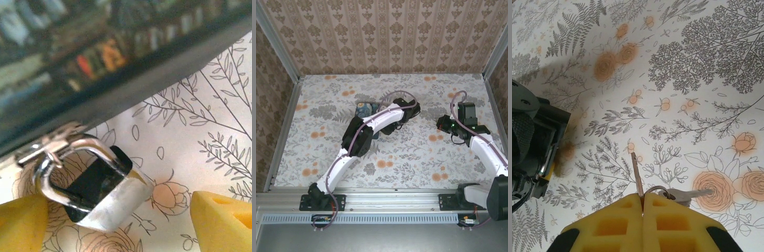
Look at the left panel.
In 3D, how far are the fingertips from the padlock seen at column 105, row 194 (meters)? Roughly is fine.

0.02 m

